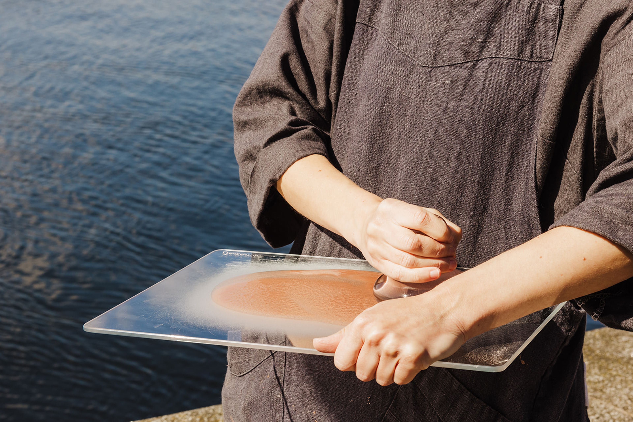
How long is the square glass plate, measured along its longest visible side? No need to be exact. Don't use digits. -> Forty-two centimetres.
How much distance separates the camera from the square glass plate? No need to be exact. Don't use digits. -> Eighty-two centimetres.
